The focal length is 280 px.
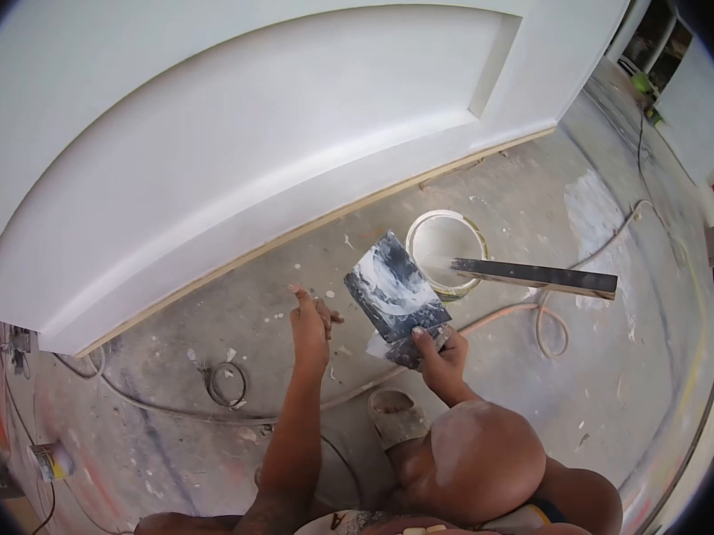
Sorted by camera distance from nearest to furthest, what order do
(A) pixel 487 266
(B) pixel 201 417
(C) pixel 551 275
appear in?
(C) pixel 551 275
(A) pixel 487 266
(B) pixel 201 417

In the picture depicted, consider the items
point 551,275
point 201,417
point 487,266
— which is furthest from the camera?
point 201,417

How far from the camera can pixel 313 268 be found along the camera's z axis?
676mm

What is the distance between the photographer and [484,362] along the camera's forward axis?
0.615 m

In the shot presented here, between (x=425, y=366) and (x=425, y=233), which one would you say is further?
(x=425, y=233)

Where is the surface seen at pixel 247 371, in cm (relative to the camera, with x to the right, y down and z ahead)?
(-26.0, 25.2, 58.8)

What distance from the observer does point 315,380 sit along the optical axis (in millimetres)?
404

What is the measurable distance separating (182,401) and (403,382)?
56.6 cm

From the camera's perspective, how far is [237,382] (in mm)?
574

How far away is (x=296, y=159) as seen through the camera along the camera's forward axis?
0.468 m

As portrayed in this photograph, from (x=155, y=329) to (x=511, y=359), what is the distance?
96.7cm

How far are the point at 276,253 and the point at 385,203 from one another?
1.062 feet

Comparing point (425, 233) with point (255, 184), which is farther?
point (425, 233)

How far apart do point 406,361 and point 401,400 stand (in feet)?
0.745

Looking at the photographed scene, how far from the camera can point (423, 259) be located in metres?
0.581

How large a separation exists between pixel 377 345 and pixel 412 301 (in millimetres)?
86

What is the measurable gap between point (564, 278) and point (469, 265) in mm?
185

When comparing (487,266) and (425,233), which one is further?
(425,233)

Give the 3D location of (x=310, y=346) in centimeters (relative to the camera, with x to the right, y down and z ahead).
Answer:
(-6.9, 12.0, 39.8)

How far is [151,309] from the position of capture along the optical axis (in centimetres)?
53.2

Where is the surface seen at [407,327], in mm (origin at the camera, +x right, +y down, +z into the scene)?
(73, 87, 384)

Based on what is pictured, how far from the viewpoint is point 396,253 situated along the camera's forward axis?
0.372m

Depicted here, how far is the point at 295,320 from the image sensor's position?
16.71 inches
